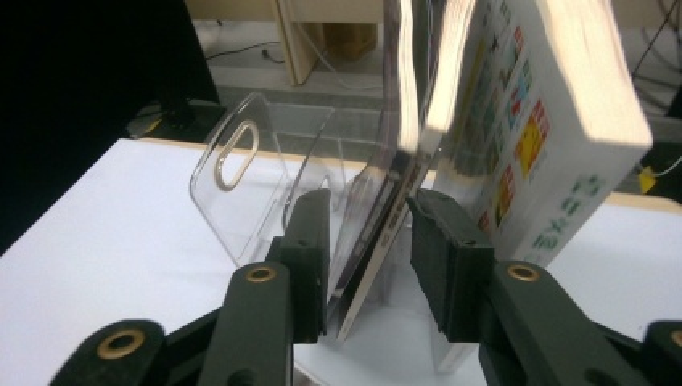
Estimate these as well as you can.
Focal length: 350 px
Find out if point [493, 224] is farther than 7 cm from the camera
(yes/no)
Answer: Yes
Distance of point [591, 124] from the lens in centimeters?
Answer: 10.2
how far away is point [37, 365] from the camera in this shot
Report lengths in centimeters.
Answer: 34.2
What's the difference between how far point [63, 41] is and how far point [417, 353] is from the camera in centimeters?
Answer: 89.8
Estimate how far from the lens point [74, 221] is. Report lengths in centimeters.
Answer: 46.4
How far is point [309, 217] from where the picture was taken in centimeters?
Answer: 8.7
